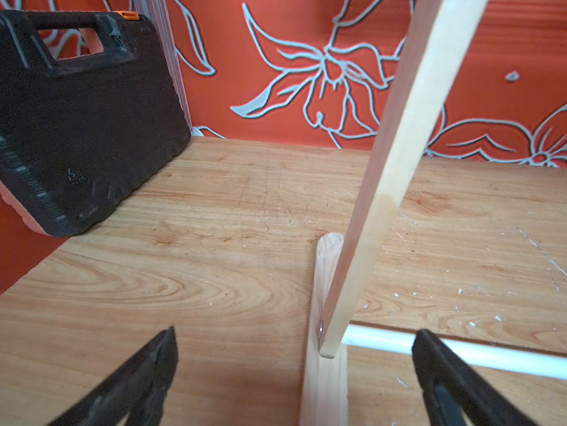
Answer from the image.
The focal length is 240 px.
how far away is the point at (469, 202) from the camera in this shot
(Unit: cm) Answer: around 33.2 centimeters
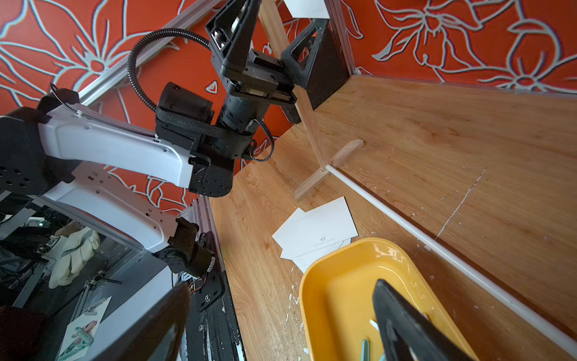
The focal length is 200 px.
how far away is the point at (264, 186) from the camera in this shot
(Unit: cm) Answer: around 62.5 centimeters
